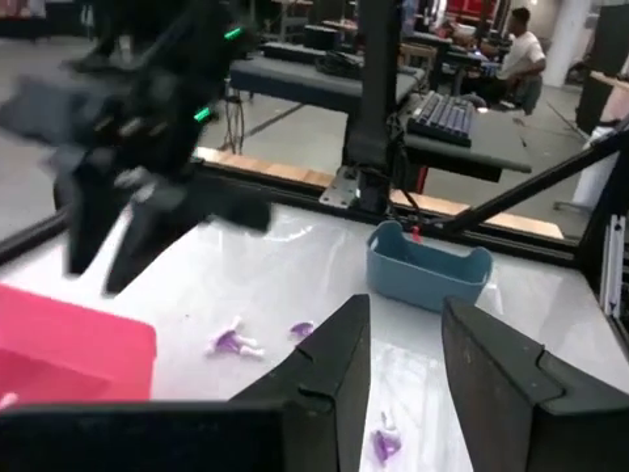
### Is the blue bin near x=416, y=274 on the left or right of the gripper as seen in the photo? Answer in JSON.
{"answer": "right"}

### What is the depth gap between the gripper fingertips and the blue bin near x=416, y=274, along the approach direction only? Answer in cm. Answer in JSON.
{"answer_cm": 35.7}

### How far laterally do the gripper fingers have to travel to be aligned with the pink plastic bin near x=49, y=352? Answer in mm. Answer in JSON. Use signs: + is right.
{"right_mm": -287}

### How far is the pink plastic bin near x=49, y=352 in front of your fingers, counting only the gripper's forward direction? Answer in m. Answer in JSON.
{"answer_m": 0.210}

